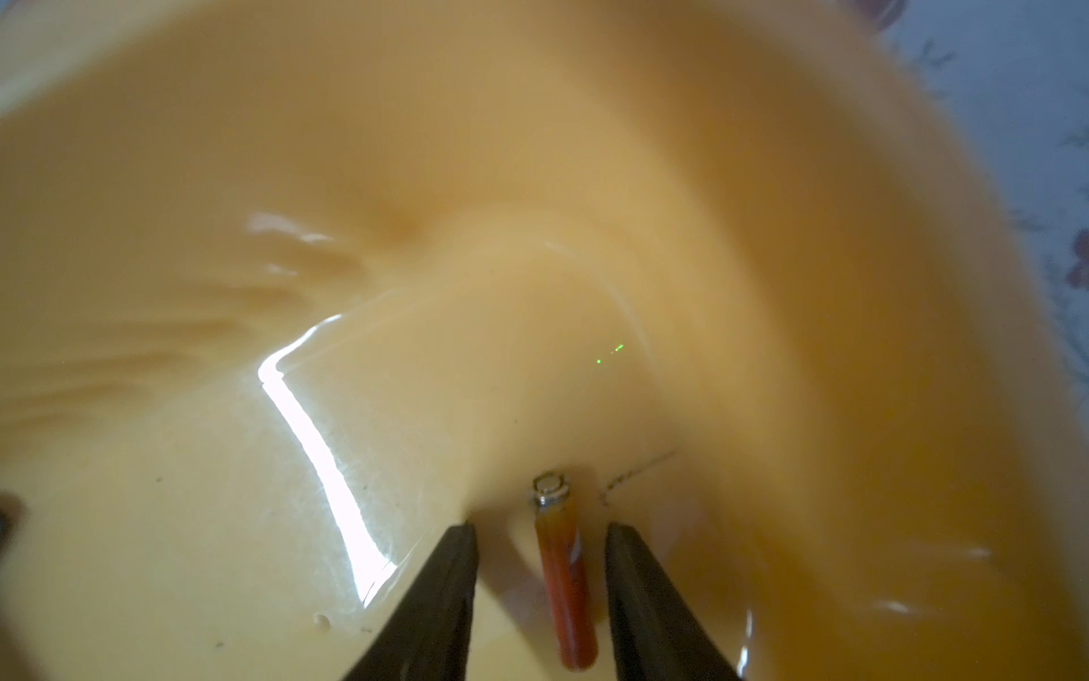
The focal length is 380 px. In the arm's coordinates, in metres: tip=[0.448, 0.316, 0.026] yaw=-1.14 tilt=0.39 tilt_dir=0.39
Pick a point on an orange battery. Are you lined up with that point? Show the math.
Orange battery: pixel (562, 578)
Going straight down, the gripper lands at: (542, 550)
Error right in the picture ≈ 0.005 m
Error up in the picture ≈ -0.004 m
Picture right, in the arm's axes = (cos(yaw), sin(yaw)) = (cos(-1.14), sin(-1.14)) = (0.418, -0.909)
Picture up, in the arm's axes = (-sin(yaw), cos(yaw)) = (0.909, 0.418)
Move = error right × picture right + error up × picture up = 0.005 × (0.418, -0.909) + (-0.004) × (0.909, 0.418) = (-0.002, -0.006) m
New position = tip + move = (0.448, 0.316) + (-0.002, -0.006) = (0.446, 0.310) m
Length of the move = √((-0.002)² + (-0.006)²) = 0.006 m
Lined up (within 0.02 m)? 0.006 < 0.02, so yes
